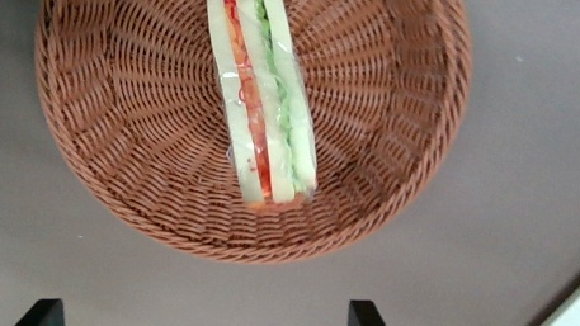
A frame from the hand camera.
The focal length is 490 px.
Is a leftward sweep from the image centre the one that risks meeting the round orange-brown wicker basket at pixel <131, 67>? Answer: Yes.
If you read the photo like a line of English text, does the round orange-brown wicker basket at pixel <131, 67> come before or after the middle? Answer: Before.
